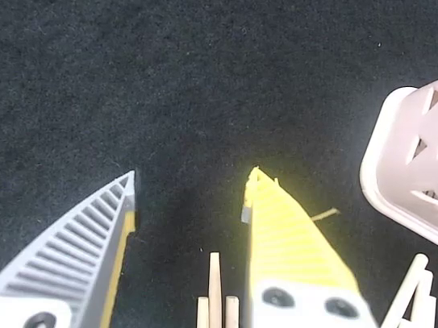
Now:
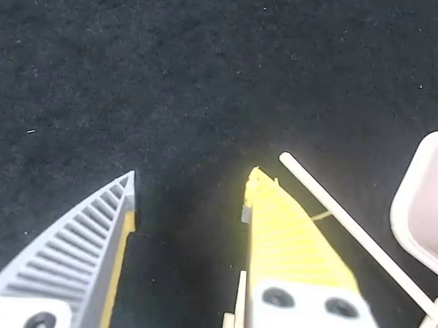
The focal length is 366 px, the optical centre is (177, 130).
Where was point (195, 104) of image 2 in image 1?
[147, 91]
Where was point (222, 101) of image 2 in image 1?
[174, 85]
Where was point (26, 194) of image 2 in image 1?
out of view
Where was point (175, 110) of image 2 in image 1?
[126, 99]
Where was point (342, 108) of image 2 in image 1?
[299, 76]
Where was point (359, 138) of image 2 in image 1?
[319, 104]
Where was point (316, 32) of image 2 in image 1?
[265, 3]
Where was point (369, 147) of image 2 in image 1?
[331, 112]
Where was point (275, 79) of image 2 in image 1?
[227, 55]
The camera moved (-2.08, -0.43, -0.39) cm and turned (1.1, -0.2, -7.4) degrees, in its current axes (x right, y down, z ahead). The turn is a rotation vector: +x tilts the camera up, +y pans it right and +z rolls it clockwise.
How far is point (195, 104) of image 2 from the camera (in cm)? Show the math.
Same point in image 1: (147, 91)
Lens distortion: small
Corrected for the turn = (147, 91) rotated by (-1.1, 0.2, 7.4) degrees = (153, 95)
Shift in x = 153 − 195 = -42 px
Pixels from centre = 153 − 177 = -24 px
Depth = (focal length × move right − pixels from centre × move ahead) / shift = (366 × (-2.08) − (-24) × (-0.39)) / (-42) = (-761.28 − 9.36) / (-42) = -770.64 / (-42) = 18.3 cm
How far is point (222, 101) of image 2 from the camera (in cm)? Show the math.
Same point in image 1: (174, 85)
Lens distortion: small
Corrected for the turn = (174, 85) rotated by (-1.1, 0.2, 7.4) degrees = (181, 92)
Shift in x = 181 − 222 = -41 px
Pixels from centre = 181 − 177 = 4 px
Depth = (focal length × move right − pixels from centre × move ahead) / shift = (366 × (-2.08) − 4 × (-0.39)) / (-41) = (-761.28 − (-1.56)) / (-41) = -759.72 / (-41) = 18.5 cm
